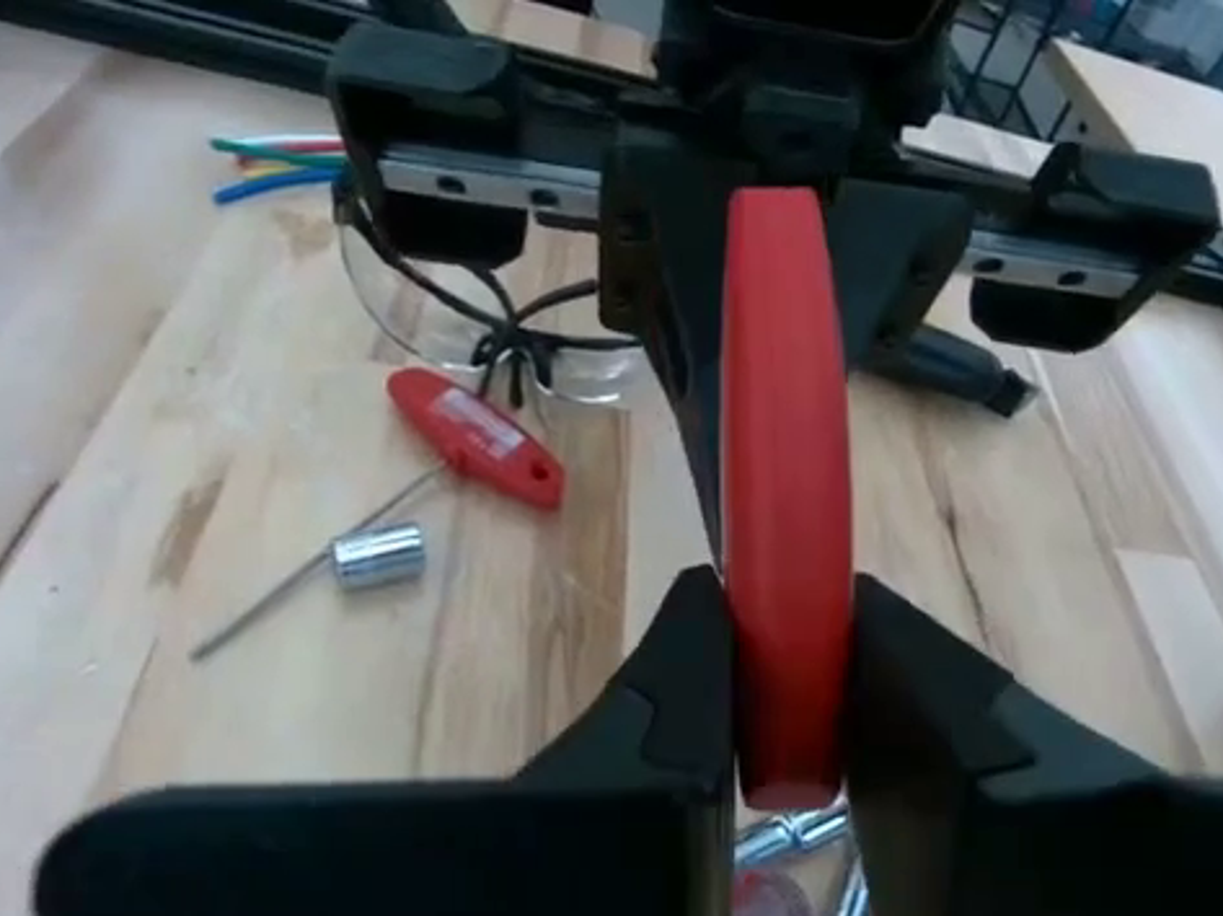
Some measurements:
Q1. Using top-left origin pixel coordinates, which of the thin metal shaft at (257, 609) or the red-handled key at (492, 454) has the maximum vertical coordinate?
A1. the thin metal shaft

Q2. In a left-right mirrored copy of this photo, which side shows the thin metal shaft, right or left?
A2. right

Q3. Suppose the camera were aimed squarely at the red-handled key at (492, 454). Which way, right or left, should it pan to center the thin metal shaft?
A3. left

